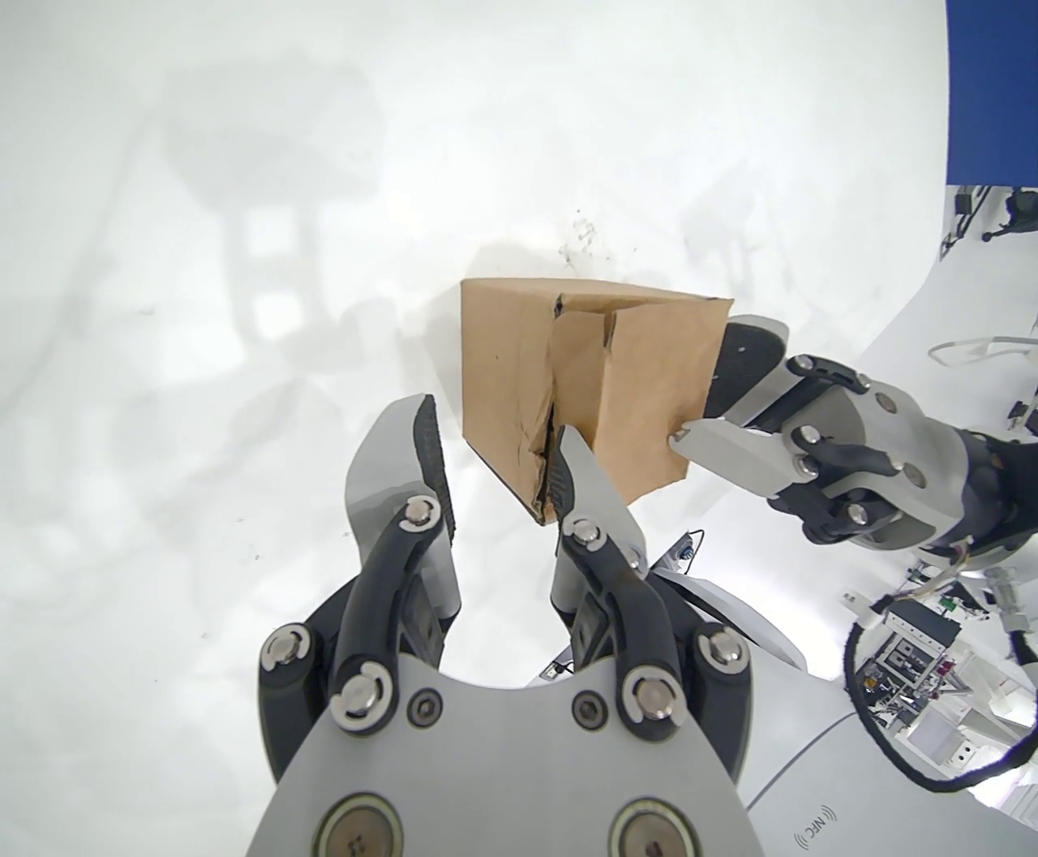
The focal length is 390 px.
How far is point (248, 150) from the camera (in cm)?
12.0
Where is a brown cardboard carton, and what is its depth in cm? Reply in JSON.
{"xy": [614, 361], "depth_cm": 12.0}
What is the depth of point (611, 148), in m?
0.179
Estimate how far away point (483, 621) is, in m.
0.281
